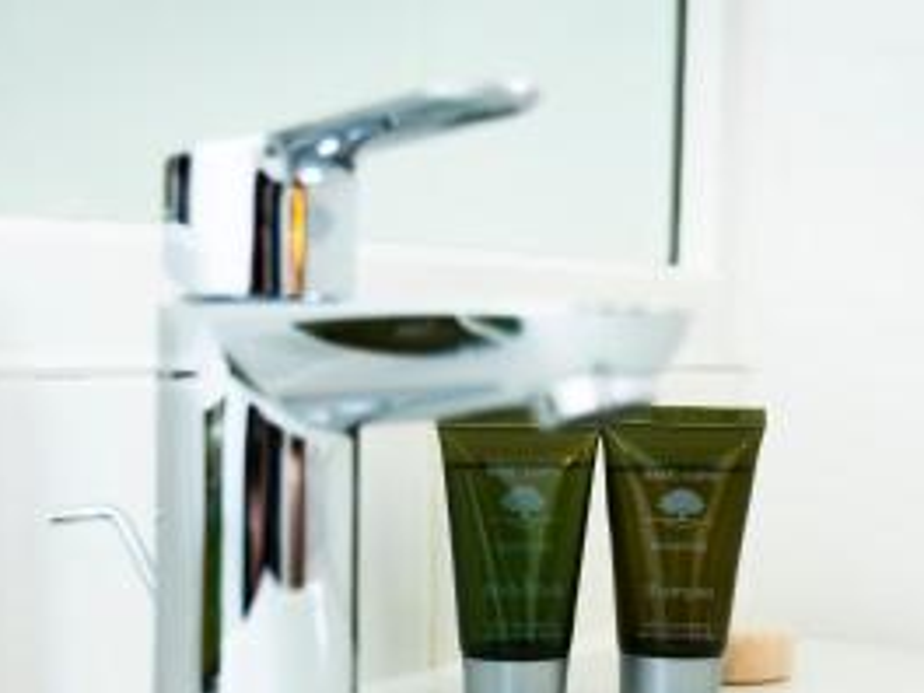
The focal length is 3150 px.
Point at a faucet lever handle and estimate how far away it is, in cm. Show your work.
Pixel: (397, 124)
Edge pixels: (274, 148), (533, 89)
Span in pixels = √((533 − 274)² + (148 − 89)²) = 266 px
Actual span ≈ 5.4 cm
Distance = focal length × actual span / span in pixels = 3150 × 5.4 / 266 = 63.9 cm
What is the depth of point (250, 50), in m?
0.878
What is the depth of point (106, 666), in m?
0.763
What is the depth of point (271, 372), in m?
0.665
